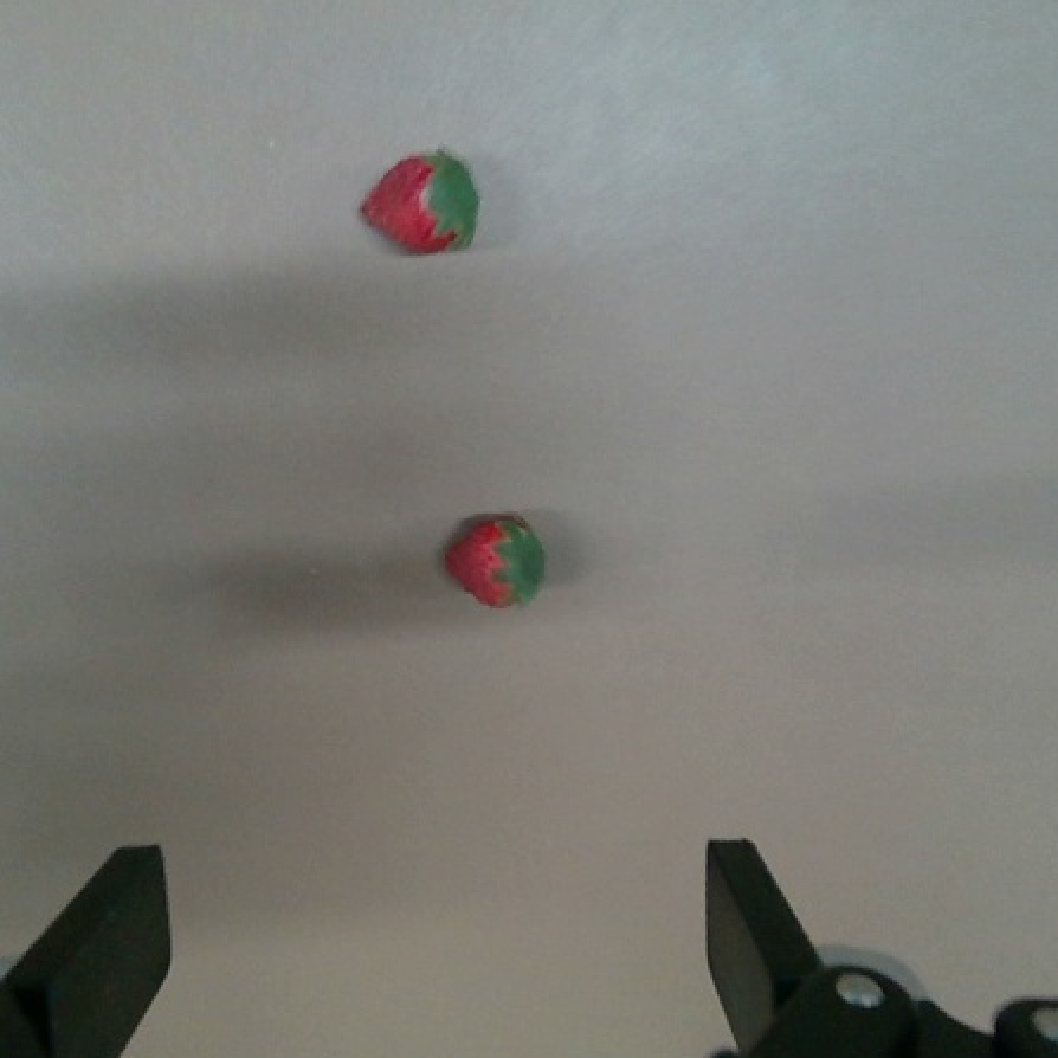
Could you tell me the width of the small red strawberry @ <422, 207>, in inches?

1.3 in

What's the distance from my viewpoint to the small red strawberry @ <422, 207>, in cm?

I'd estimate 27.4 cm.

